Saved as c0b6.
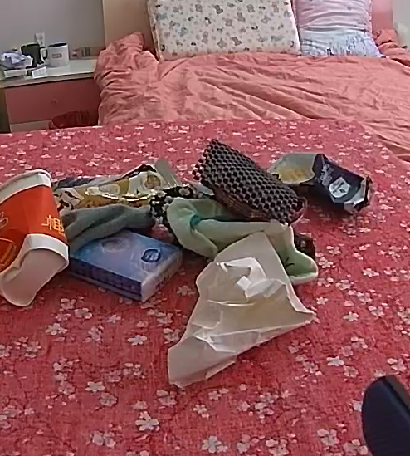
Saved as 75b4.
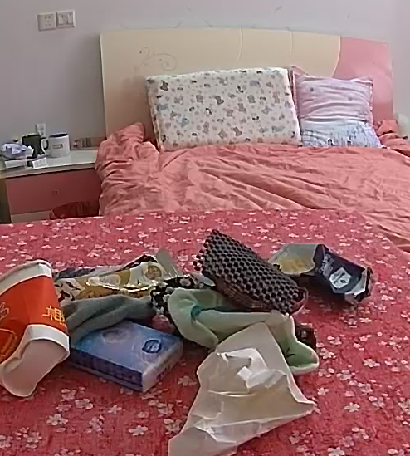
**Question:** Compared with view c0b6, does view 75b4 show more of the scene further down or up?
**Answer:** Up

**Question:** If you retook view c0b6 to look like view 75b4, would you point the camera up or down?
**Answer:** Up

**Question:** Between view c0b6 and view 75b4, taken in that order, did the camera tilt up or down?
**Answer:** Up

